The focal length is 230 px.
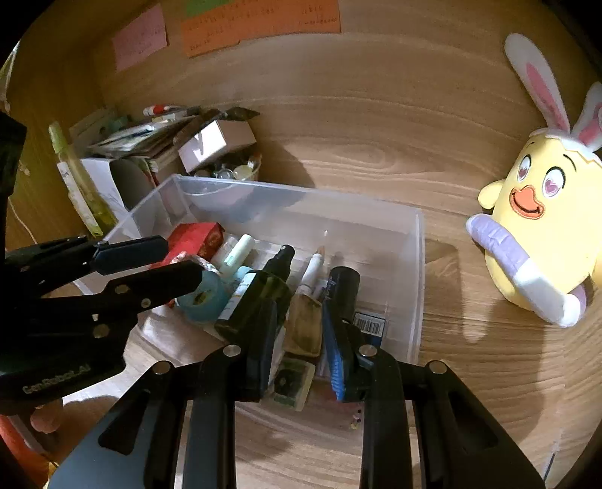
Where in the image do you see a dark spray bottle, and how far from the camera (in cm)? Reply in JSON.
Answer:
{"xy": [263, 285], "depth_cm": 16.3}

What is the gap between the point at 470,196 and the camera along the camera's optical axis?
23.3 cm

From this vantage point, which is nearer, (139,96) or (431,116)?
(431,116)

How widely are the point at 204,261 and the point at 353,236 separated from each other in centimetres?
13.2

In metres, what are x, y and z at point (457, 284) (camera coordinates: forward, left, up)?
(0.192, -0.163, -0.035)

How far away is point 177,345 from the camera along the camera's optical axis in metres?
0.145

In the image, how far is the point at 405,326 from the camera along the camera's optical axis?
0.369ft

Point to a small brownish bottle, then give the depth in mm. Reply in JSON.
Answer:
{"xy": [303, 327], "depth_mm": 148}

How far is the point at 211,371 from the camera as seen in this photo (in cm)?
6.6

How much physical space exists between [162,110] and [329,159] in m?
0.262

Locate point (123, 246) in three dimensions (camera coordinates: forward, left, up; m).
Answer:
(0.118, 0.109, 0.002)

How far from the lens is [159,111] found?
0.866 ft

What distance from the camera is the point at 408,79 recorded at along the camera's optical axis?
171 mm

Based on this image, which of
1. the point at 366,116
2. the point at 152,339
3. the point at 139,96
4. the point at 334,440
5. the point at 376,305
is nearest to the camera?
the point at 334,440

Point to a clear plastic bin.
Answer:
(415, 263)

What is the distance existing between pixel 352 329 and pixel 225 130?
0.236 m

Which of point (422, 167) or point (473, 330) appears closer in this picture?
point (473, 330)

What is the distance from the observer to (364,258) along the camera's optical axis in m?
0.212

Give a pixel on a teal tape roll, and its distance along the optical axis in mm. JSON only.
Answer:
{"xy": [205, 295], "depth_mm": 156}

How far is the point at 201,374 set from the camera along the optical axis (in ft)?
0.209

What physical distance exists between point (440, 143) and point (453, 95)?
61 millimetres
